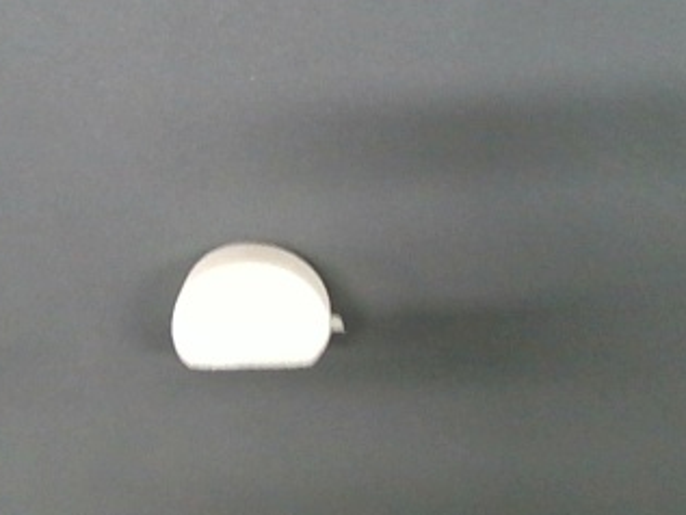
What's the camera's distance to the spot at pixel 641,410? A rough figure will do. -> The spot at pixel 641,410 sits 38 cm from the camera.
Tell me how far into the scene the spot at pixel 9,412 sits, measured from the camera. A rough figure will do. -> The z-distance from the camera to the spot at pixel 9,412 is 37 cm.
Report the depth value at the spot at pixel 462,453. A rough figure will do. -> The range from the camera to the spot at pixel 462,453 is 39 cm.
Tell me the distance from the viewpoint to the spot at pixel 53,262. A rough figure will do. -> The depth of the spot at pixel 53,262 is 35 cm.
So how far away from us is the spot at pixel 310,494 in this picture? A rough figure will do. -> Measured from the camera, the spot at pixel 310,494 is 39 cm away.
